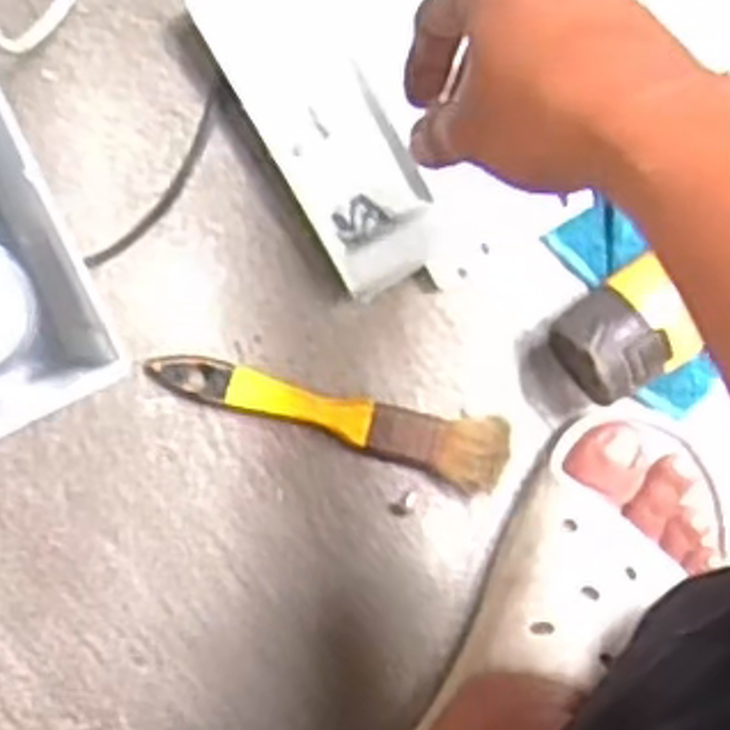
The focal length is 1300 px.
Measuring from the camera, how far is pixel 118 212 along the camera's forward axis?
600 mm

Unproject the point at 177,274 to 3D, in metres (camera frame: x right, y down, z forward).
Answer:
(-0.087, -0.042, 0.604)

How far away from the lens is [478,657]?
0.589m

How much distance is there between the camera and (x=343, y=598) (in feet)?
2.046

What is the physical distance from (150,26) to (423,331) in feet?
0.626

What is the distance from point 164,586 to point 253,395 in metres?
0.100

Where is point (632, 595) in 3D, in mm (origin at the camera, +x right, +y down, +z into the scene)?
(120, 103, 580)

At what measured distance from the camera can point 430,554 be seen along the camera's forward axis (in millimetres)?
629

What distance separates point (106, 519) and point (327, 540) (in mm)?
105

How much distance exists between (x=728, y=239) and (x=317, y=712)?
0.364 m

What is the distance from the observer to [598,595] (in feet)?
1.890

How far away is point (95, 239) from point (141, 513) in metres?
0.129

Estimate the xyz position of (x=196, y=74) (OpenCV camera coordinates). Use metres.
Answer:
(-0.078, -0.134, 0.603)

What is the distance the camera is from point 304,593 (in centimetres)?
62.3

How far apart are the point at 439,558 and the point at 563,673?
100 mm

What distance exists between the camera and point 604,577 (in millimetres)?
585

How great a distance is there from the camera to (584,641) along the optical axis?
55.9 centimetres

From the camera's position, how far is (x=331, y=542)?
622mm
